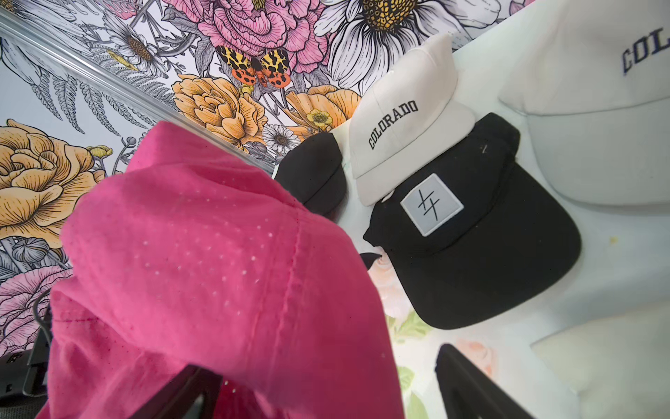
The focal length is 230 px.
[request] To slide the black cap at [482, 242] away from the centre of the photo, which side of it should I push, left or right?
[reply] left
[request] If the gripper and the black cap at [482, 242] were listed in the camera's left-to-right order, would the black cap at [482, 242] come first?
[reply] no
